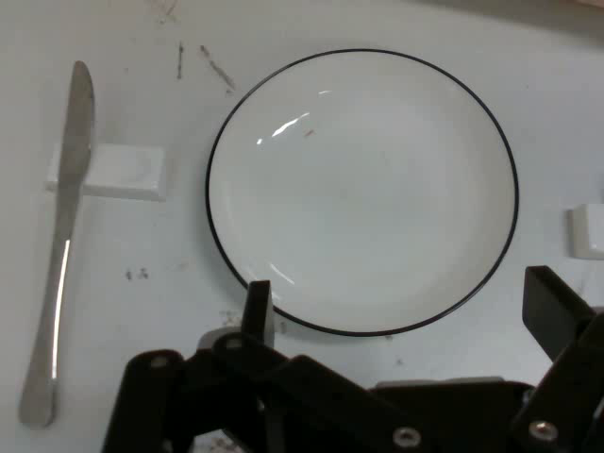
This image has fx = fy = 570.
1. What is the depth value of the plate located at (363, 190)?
366 millimetres.
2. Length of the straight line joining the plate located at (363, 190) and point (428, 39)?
131 millimetres.
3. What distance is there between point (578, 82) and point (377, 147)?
152 millimetres.
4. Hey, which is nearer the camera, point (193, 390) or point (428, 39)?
Point (193, 390).
